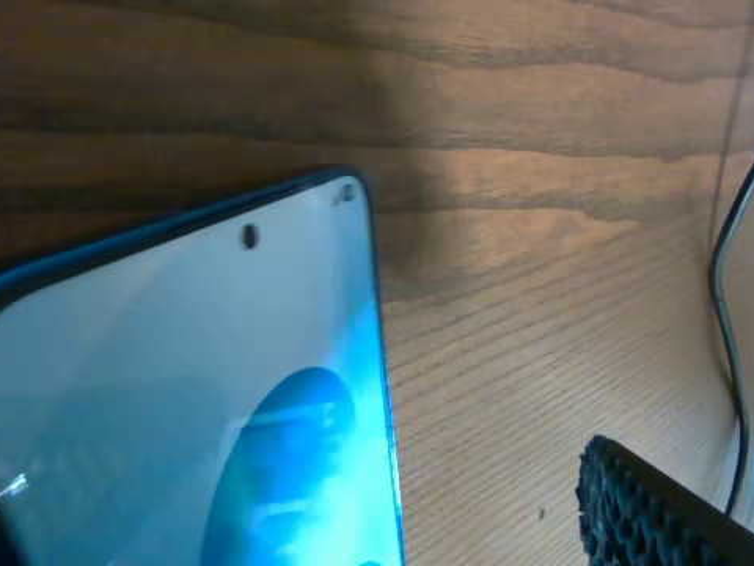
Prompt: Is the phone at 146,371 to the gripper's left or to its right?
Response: left

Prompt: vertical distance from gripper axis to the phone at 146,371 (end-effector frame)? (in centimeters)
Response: 2.8cm up

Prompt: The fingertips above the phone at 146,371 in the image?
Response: no

